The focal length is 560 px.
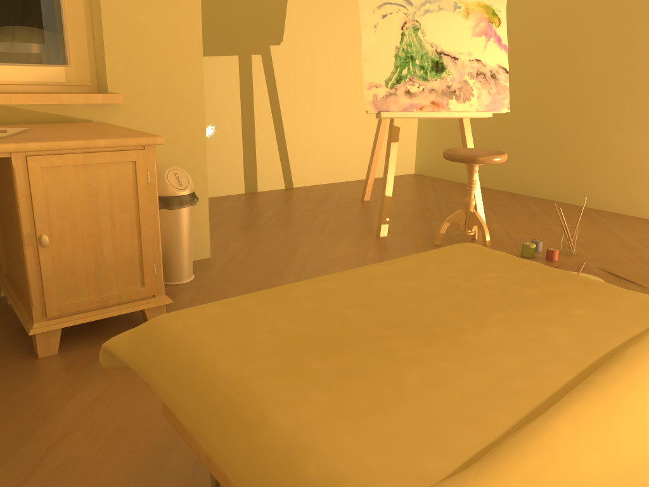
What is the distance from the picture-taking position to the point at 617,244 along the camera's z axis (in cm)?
339

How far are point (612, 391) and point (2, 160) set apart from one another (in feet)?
6.51

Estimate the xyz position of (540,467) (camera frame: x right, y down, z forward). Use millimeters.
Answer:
(267, 276, 693)

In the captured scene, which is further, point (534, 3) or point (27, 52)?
point (534, 3)

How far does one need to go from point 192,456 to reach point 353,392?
2.24 ft

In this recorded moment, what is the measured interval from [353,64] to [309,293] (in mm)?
4027

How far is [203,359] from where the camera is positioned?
104cm

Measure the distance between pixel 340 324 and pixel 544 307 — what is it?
1.61ft

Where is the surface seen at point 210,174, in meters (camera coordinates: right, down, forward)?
(-0.89, -0.54, 4.40)

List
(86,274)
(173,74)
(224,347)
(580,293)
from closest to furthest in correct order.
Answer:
(224,347)
(580,293)
(86,274)
(173,74)

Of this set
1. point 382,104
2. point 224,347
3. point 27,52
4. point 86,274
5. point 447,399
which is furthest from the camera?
point 382,104

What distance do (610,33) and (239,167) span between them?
2936 mm

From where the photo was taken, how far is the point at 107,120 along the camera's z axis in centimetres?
249

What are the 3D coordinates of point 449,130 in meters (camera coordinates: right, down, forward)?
(1.19, -1.07, 5.36)

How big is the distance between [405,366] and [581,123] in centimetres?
395

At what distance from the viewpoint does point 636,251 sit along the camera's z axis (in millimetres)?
3258

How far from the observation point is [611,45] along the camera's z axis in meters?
4.07

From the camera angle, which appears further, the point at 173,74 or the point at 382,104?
the point at 382,104

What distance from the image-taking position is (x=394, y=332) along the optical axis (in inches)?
45.5

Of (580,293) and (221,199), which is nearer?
(580,293)

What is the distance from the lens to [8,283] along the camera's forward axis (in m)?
2.20

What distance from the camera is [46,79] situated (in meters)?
2.42

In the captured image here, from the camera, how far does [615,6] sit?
4001 mm
